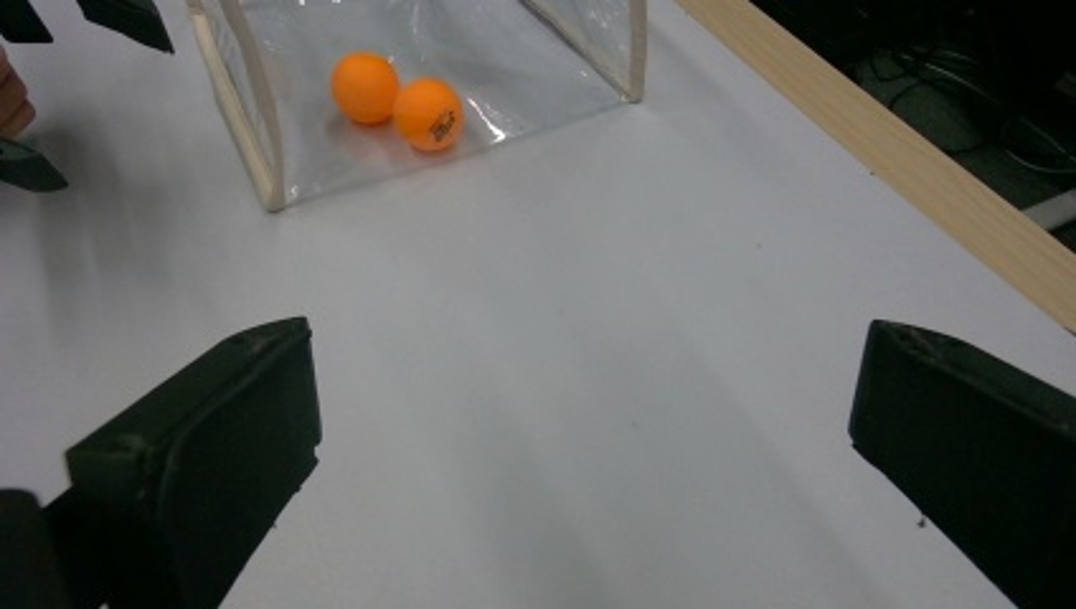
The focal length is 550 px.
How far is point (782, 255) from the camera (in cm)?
31.0
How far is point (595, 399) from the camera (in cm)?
25.5
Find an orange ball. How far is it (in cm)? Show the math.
Location: (427, 112)
Edge pixels: (428, 79), (428, 150)
Size in the image = 150 - 79 = 71 px
Real size ≈ 3.9 cm
Distance from the camera = focal length · real size / size in the image = 550 · 3.9 / 71 = 30.2 cm
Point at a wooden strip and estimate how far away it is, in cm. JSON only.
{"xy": [973, 214], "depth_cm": 36.6}
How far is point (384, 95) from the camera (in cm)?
32.9
